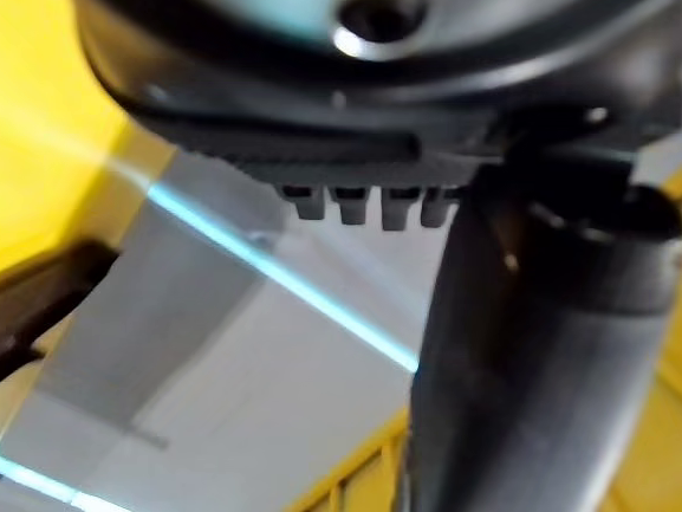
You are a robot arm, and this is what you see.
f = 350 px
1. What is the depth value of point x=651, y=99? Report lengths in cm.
It's roughly 4.6 centimeters from the lens.
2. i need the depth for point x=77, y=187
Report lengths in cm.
Close to 37.2 centimeters.
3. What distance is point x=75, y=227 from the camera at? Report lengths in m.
Estimated at 0.432 meters.
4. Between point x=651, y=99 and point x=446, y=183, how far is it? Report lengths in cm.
~3.1 centimeters
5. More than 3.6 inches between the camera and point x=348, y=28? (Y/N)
N
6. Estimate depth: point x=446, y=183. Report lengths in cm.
About 6.8 centimeters.
